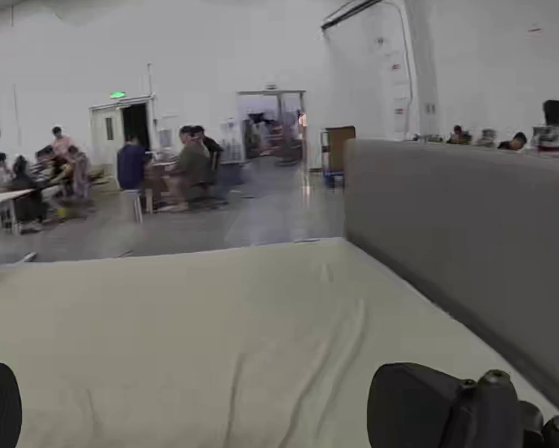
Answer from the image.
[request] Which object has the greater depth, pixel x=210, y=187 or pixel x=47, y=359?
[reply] Pixel x=210, y=187
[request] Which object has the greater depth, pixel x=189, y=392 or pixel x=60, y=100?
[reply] Pixel x=60, y=100
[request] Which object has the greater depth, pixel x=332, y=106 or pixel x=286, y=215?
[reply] Pixel x=332, y=106
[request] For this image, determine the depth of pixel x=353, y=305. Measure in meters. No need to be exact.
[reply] 1.0 m
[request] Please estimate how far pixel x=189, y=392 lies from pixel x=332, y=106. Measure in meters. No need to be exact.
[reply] 7.8 m
